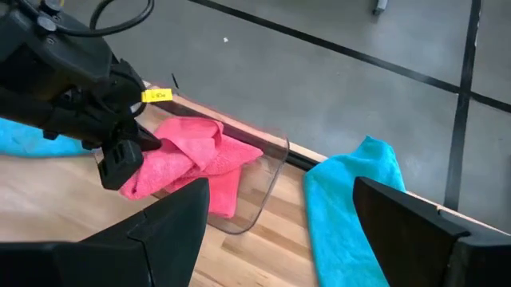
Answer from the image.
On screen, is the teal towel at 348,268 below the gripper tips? Yes.
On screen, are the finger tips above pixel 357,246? Yes.
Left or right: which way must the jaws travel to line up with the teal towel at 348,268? That's right.
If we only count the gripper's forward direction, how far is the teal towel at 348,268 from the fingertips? Around 21.5 centimetres forward.
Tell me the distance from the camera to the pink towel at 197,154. The camera is 43.6 centimetres from the pink towel at 197,154.
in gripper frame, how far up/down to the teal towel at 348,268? The up/down move of the end effector in its own frame that lines it up with the teal towel at 348,268 is 27.0 centimetres down.
